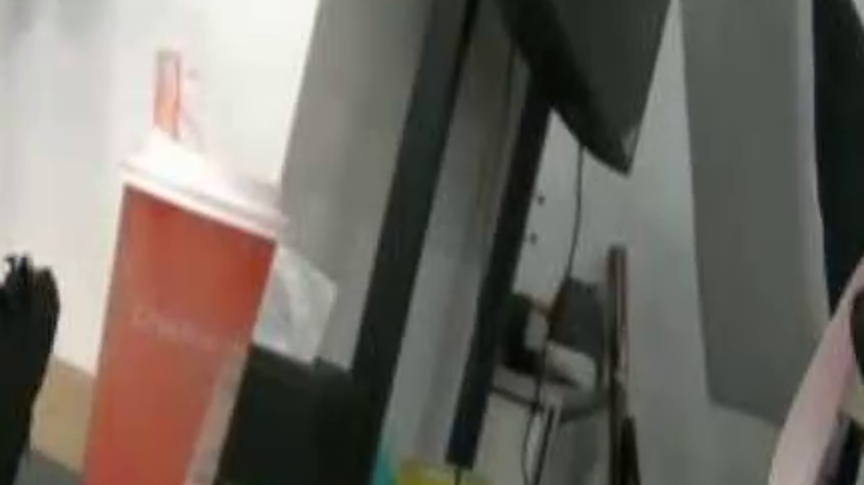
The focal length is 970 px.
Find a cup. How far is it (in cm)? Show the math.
Location: (200, 228)
Opposite edges: (94, 389), (230, 409)
Size in the image = sqrt((230 - 94)^2 + (409 - 389)^2) = 137 px
Actual size ≈ 6.5 cm
Depth = focal length * actual size / size in the image = 970 * 6.5 / 137 = 46.0 cm
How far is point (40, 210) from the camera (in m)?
1.054
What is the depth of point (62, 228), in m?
1.043
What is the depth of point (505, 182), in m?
1.590
